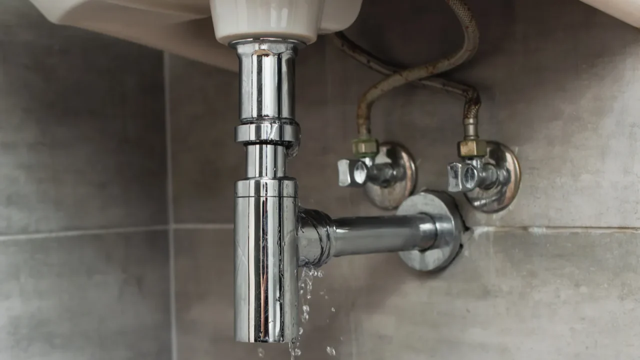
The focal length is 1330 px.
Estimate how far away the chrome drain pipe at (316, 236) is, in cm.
100.1
